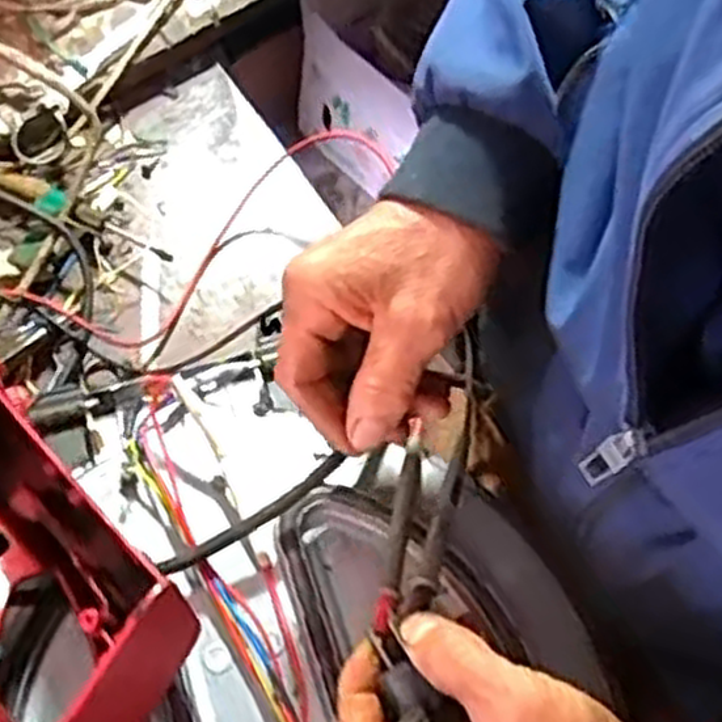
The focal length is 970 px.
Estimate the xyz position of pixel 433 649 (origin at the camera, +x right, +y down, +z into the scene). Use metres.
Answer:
(0.027, 0.114, 0.407)

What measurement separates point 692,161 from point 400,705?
0.278 meters

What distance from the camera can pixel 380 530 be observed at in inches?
19.28

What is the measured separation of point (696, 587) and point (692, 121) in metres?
0.233

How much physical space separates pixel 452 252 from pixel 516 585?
0.201 meters

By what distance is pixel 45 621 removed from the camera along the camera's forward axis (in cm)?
45.2

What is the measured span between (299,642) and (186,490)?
0.294ft

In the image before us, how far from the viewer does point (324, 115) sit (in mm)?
1475

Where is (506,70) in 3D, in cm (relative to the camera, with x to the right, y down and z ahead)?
(5.6, -11.5, 38.7)

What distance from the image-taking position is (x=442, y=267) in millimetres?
392

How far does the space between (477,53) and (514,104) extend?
3.4 centimetres

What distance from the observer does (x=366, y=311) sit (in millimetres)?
406

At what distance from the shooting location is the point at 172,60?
0.662 m

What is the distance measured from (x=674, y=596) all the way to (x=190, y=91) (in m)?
0.459

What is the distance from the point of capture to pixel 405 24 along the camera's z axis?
52.63 inches

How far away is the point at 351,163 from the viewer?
1551mm

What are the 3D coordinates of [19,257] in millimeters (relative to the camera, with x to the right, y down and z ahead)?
(-217, -66, 590)

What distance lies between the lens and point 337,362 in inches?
16.92
